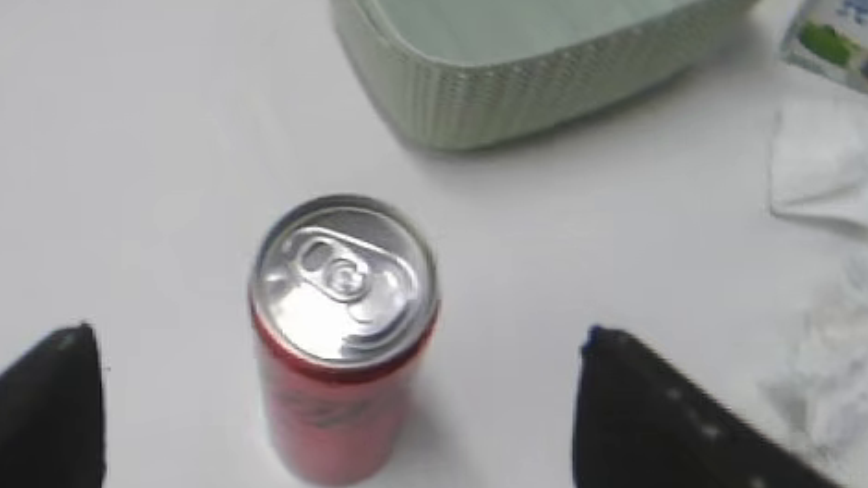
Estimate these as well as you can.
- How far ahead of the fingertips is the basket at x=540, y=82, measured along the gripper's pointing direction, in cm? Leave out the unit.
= 29.0
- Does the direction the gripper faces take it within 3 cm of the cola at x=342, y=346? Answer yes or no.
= no
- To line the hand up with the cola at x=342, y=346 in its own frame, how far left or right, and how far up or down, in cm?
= right by 0.2; down by 5.5
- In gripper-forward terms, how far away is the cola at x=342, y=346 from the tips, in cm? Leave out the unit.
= 9.9
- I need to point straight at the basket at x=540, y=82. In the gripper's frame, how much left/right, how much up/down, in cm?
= right by 9.3; down by 3.8
